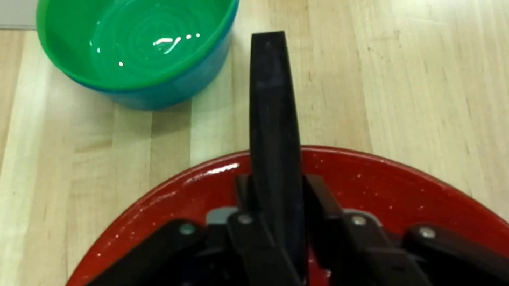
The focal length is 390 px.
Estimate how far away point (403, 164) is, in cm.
19.8
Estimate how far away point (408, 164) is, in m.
0.218
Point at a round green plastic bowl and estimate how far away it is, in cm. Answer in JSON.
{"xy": [155, 24], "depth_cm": 26.6}
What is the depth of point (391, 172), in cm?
19.9
